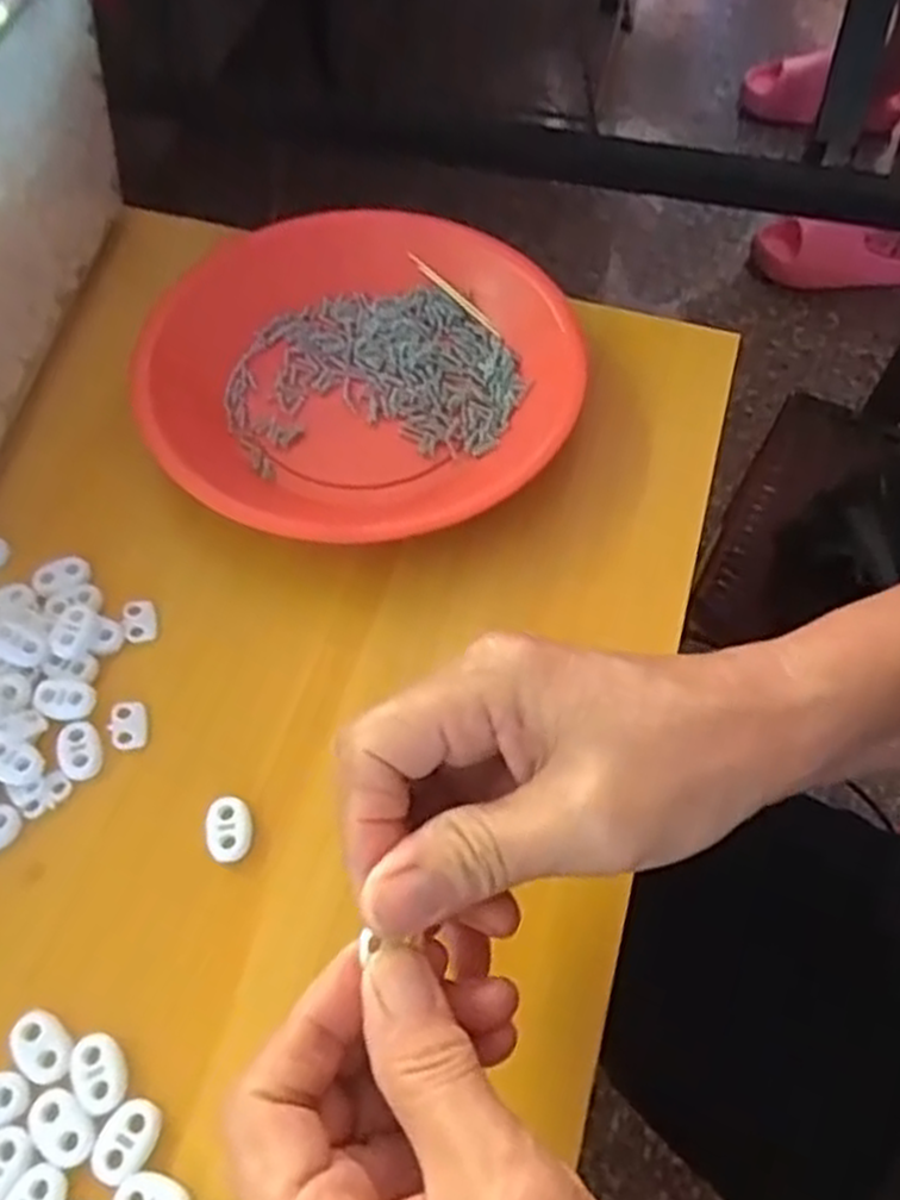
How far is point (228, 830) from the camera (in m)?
0.320
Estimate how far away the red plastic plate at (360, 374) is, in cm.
41.9
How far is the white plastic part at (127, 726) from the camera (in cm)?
34.3
